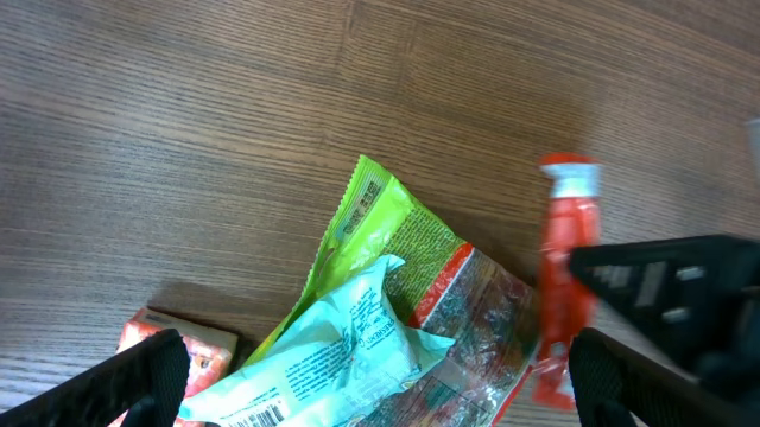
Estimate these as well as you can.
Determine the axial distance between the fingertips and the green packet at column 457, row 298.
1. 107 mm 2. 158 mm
1.
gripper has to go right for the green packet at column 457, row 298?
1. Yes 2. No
1.
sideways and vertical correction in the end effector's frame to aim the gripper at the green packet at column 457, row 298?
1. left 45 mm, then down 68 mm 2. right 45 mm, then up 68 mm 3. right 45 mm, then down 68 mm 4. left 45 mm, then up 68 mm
3.
